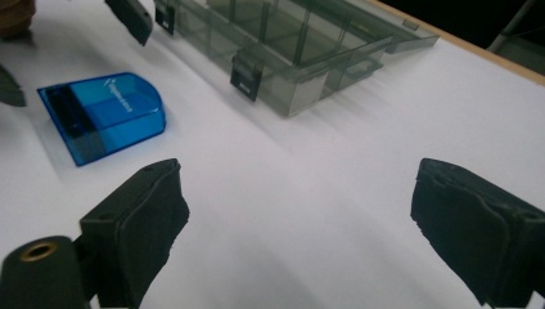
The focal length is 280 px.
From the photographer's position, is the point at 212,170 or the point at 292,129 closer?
the point at 212,170

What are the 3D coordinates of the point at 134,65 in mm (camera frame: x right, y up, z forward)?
(-111, 73, 224)

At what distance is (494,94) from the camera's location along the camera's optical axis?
0.933 ft

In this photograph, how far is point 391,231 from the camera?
15.6 cm

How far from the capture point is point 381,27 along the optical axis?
0.246 m

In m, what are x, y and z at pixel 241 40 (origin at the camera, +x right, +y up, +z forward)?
(-0.022, 0.082, 0.198)

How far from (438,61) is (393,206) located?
0.236m

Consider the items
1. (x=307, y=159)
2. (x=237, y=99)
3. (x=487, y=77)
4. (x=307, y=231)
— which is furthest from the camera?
(x=487, y=77)

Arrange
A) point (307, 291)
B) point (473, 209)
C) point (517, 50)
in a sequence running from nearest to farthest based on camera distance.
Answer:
1. point (473, 209)
2. point (307, 291)
3. point (517, 50)

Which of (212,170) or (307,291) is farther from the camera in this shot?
(212,170)

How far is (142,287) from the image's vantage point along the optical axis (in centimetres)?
6.7

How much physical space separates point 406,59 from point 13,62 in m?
0.355

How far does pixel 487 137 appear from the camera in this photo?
0.232 metres

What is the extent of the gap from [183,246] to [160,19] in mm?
222

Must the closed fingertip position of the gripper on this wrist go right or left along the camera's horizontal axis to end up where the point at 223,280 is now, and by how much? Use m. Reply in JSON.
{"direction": "left", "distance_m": 0.031}

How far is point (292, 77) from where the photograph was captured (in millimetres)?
180

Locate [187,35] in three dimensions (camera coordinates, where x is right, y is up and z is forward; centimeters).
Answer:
(-7.7, 10.9, 25.3)

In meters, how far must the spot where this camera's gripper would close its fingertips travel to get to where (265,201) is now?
0.049

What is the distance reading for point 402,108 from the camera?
0.790 ft

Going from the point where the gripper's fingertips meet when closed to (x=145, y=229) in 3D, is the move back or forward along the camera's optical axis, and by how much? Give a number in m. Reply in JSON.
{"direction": "back", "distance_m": 0.044}

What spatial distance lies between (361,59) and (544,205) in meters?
0.160

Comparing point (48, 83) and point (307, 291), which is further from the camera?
point (48, 83)

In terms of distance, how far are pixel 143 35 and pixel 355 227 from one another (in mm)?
198

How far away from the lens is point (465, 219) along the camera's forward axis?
70mm

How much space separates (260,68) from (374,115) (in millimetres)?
103

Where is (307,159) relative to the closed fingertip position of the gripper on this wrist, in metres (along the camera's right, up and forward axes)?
(0.015, 0.006, 0.071)

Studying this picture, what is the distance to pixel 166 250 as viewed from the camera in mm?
80
